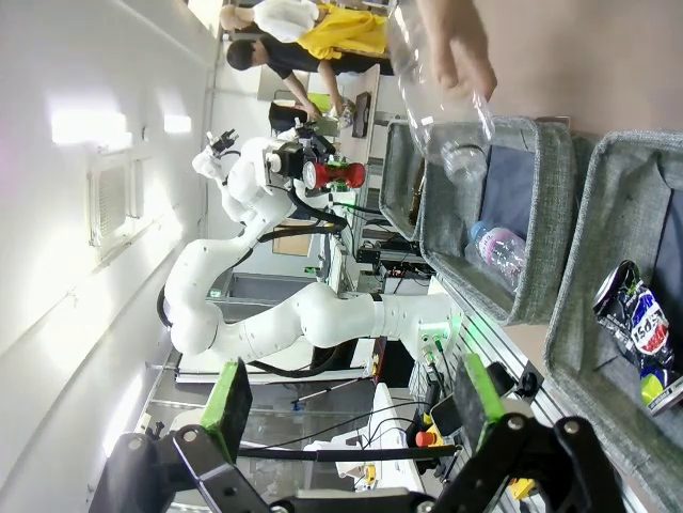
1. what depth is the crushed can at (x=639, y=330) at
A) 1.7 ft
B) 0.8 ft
B)
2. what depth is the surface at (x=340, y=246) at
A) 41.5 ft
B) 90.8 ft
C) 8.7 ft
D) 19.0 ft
C)
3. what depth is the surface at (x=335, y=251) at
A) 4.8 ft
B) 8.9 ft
B)
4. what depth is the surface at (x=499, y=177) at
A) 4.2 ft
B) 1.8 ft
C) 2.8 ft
B)
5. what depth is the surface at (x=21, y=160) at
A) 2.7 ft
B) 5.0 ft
B)
